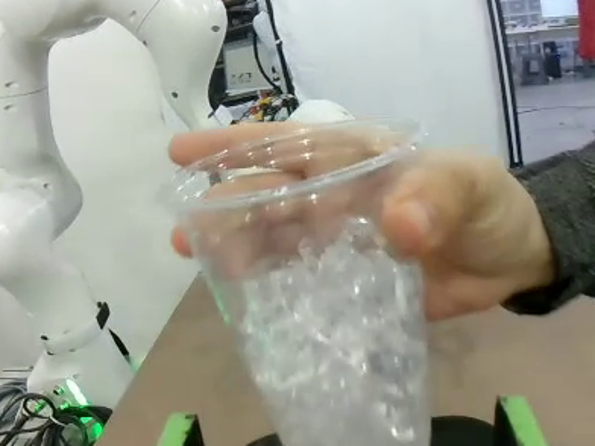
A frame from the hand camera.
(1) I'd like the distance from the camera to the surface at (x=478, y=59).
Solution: 212 centimetres
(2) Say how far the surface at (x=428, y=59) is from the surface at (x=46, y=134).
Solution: 179 centimetres
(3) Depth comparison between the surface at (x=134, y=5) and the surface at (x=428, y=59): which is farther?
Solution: the surface at (x=428, y=59)
